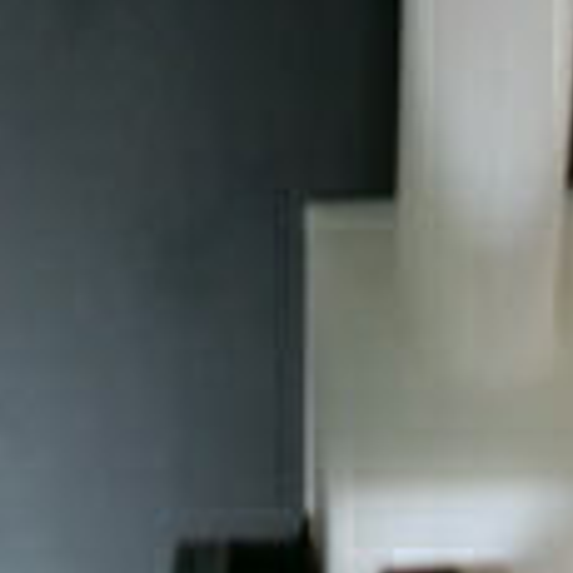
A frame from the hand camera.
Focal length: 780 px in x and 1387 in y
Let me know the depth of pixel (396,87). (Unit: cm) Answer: 11 centimeters
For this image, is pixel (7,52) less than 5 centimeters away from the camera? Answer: No
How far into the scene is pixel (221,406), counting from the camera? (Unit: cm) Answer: 12 centimeters
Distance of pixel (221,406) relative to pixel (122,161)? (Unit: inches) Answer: 1 inch
